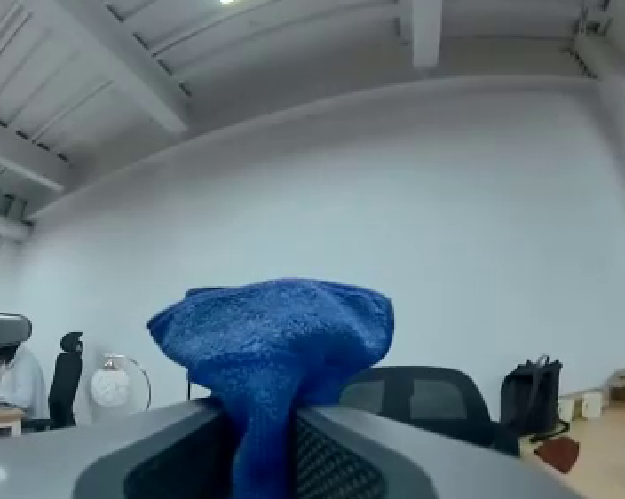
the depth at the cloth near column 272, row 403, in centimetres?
It's 8.4 centimetres away.
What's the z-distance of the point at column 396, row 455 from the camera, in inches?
It's 2.2 inches away.
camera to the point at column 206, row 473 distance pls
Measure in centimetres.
6.9 centimetres from the camera.
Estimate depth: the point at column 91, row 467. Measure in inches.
That's 1.4 inches.
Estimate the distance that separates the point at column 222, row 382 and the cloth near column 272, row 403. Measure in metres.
Around 0.019 metres.
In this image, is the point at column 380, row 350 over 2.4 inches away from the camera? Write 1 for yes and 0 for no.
1
